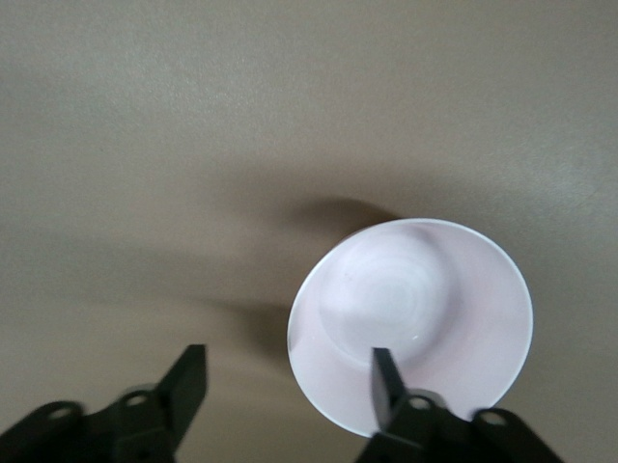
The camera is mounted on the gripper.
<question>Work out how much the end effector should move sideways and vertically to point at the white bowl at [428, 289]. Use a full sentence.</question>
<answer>For a straight-on approach to the white bowl, shift the end effector 78 millimeters to the right and 25 millimeters up.</answer>
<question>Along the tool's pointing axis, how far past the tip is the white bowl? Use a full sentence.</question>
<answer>The approach-axis offset between the TCP and the white bowl is 58 millimeters.</answer>
